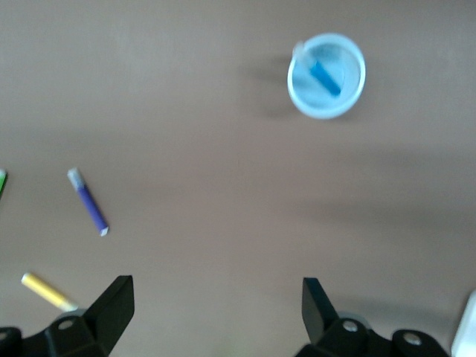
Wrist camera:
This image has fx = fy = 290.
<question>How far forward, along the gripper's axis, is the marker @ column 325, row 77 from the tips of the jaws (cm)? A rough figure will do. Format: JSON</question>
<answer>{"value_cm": 23}</answer>
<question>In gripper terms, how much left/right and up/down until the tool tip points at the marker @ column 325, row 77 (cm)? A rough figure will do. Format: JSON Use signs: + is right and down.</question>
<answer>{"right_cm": 12, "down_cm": -17}</answer>
